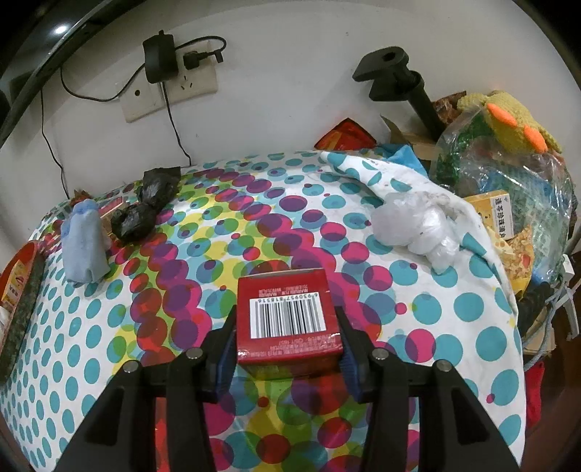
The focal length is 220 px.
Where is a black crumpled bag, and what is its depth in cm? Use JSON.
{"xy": [145, 207], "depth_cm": 21.4}
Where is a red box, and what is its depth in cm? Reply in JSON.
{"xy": [287, 316], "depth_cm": 9.2}
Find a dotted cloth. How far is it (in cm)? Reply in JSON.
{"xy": [436, 309], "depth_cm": 12.4}
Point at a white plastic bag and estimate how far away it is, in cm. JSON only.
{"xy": [414, 225], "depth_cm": 14.1}
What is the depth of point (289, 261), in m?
0.171
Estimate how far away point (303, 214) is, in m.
0.209
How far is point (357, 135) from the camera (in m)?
0.295
